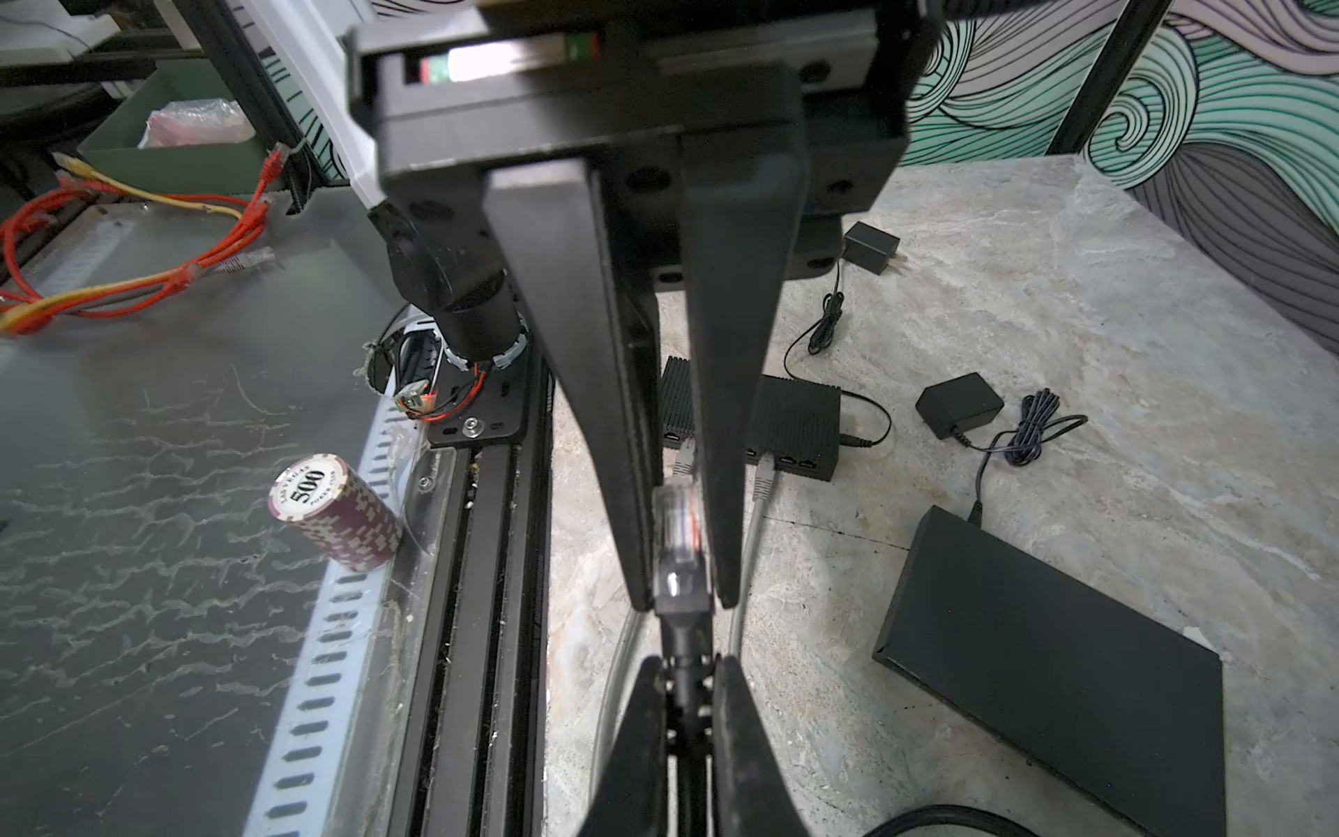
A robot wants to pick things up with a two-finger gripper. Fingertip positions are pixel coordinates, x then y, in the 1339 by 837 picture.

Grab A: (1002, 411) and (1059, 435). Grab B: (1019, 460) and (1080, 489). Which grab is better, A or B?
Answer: A

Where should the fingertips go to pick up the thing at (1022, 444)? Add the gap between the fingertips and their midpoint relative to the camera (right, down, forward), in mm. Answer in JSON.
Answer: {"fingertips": [[1005, 420], [1054, 444]], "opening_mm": 37, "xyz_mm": [268, 16, 372]}

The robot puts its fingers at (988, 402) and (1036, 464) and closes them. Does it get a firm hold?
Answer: No

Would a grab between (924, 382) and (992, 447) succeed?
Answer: Yes

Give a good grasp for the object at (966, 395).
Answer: [[921, 376], [992, 454]]

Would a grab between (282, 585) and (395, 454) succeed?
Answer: Yes

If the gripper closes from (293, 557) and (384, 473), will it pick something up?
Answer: Yes

